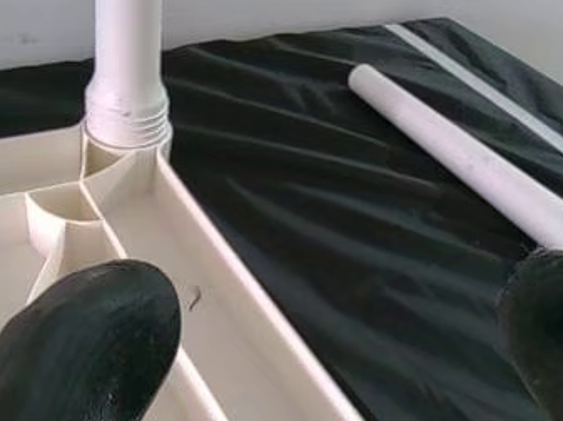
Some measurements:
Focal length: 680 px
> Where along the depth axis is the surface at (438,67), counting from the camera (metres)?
Roughly 0.800 metres from the viewpoint.
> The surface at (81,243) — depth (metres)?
Estimated at 0.340 metres.
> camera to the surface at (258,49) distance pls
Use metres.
I'd say 0.676 metres.
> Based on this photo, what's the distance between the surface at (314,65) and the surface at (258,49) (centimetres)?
My estimate is 6.0 centimetres.
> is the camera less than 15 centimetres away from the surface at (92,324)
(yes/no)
Yes.
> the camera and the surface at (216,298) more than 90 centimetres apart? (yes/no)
No.
